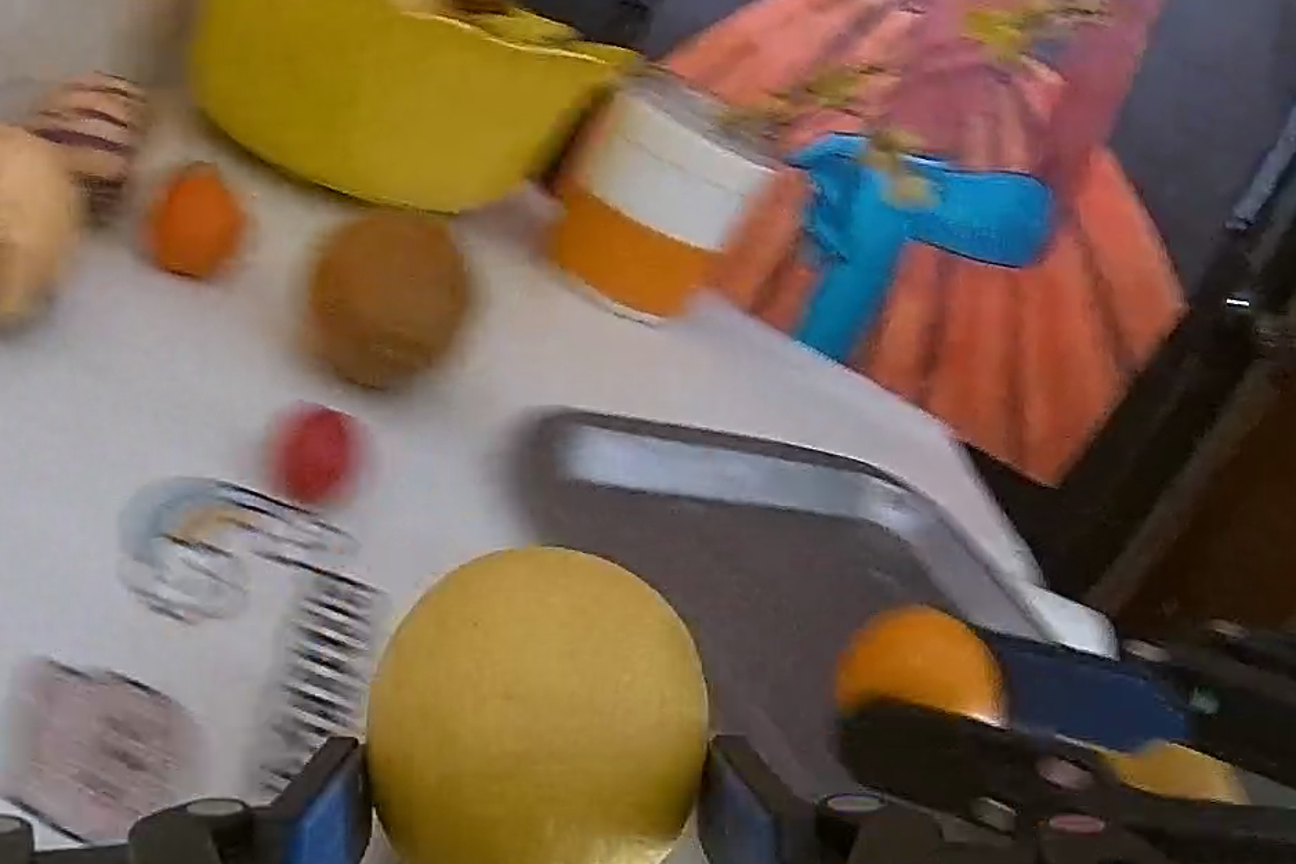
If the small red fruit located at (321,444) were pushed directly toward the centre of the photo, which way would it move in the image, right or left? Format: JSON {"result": "right"}
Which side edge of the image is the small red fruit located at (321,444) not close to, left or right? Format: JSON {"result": "right"}
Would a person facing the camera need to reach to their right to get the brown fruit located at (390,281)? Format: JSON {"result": "yes"}
